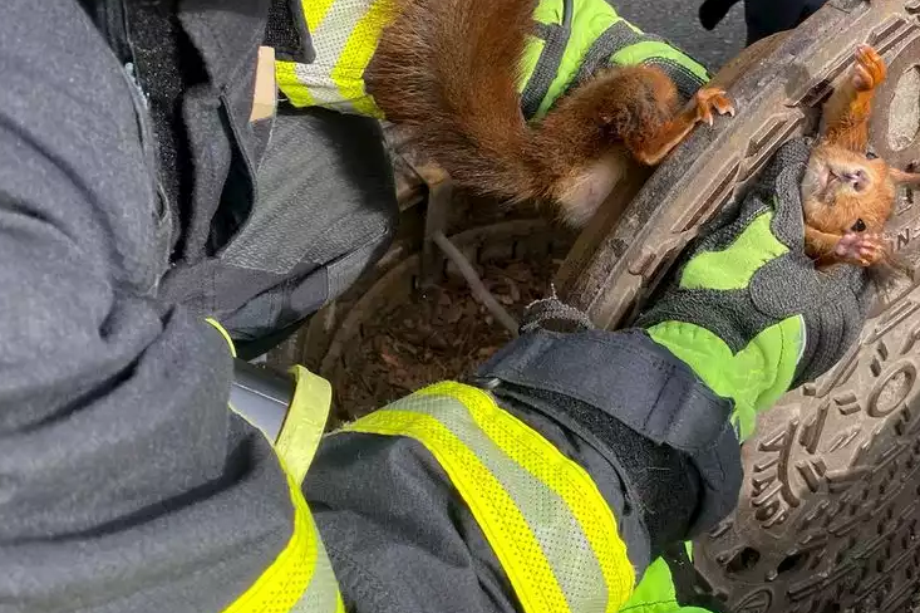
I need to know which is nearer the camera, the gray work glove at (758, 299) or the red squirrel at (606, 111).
The gray work glove.
